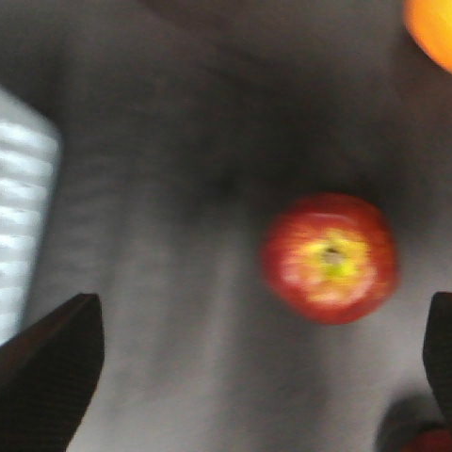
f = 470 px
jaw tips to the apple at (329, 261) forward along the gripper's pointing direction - 0.095 m
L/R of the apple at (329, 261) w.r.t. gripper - right
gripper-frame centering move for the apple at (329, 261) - right: 0.031 m / down: 0.029 m
